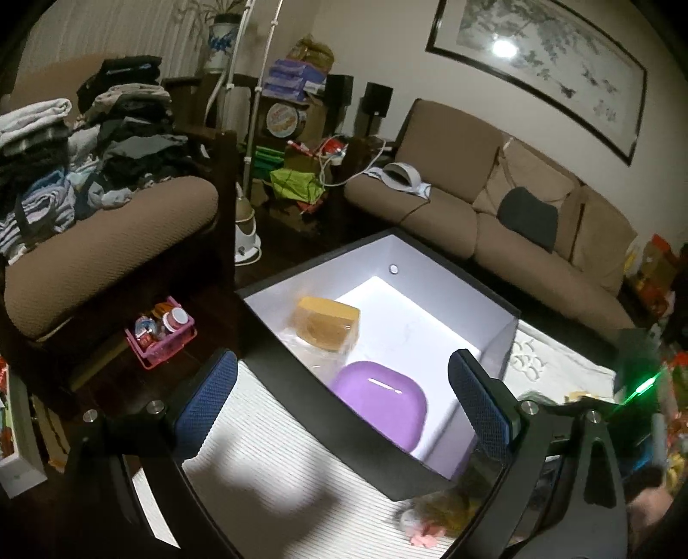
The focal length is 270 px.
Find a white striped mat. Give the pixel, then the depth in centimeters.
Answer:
(267, 465), 23.4 centimeters

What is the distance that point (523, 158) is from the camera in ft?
3.716

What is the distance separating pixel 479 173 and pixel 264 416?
1545mm

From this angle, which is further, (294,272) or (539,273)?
(539,273)

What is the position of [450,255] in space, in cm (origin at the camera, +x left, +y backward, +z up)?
(-45.2, -103.6, 9.0)

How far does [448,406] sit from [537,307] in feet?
3.036

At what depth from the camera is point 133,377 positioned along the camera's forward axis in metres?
0.578

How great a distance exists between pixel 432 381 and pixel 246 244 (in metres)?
1.042

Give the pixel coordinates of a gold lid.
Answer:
[327, 325]

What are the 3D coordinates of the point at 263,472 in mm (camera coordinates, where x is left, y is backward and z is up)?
(87, -226, -216)

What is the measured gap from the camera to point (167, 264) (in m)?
0.688

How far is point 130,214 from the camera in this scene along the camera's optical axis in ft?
1.660

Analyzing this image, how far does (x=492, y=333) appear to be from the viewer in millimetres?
422

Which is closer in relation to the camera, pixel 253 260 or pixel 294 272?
pixel 294 272

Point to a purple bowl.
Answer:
[381, 398]

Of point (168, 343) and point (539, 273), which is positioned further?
point (539, 273)

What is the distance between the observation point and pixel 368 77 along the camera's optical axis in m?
1.476

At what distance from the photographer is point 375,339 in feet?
1.407

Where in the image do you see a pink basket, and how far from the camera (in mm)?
(161, 338), 643 mm

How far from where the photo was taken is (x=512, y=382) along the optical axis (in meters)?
0.403

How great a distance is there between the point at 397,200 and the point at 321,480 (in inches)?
40.54
